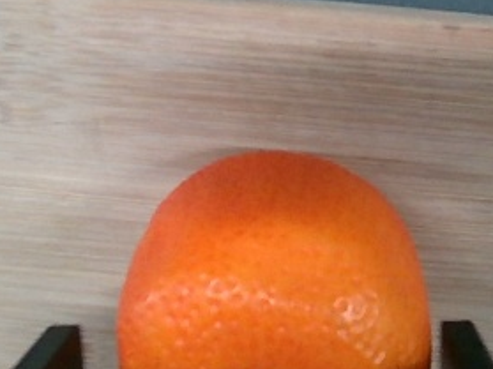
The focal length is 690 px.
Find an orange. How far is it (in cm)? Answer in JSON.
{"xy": [276, 323], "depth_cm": 12.1}
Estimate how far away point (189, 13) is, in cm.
16.1
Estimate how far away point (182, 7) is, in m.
0.161
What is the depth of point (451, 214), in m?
0.172
